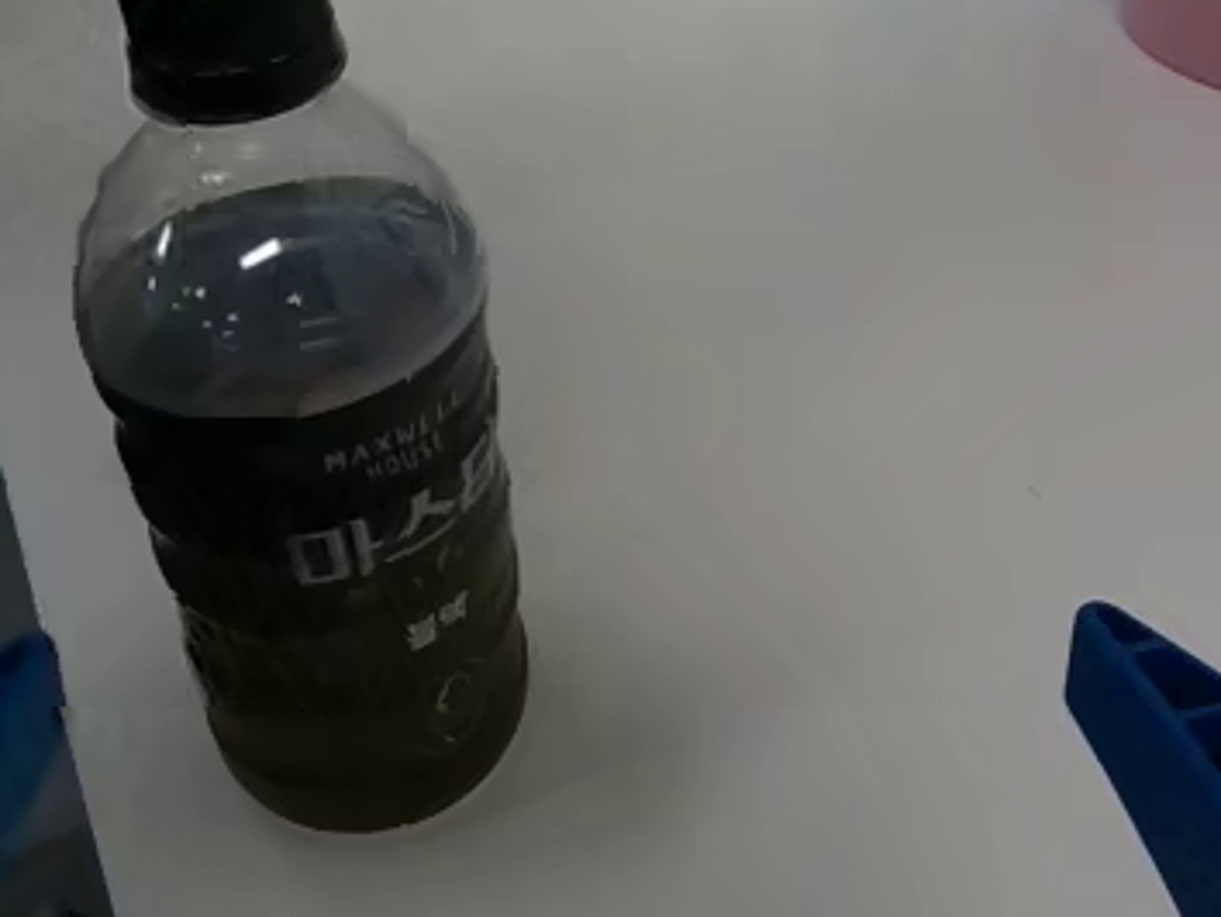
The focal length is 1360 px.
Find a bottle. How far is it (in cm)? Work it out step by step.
Location: (315, 439)
Opposite edges: (114, 425), (484, 302)
Size in pixels = √((484 - 114)² + (425 - 302)²) = 390 px
Physical size ≈ 6.4 cm
Distance from the camera = focal length × physical size / size in pixels = 1360 × 6.4 / 390 = 22.3 cm
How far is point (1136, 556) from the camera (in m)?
0.327
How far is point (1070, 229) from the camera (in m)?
0.440
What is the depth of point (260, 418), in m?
0.209
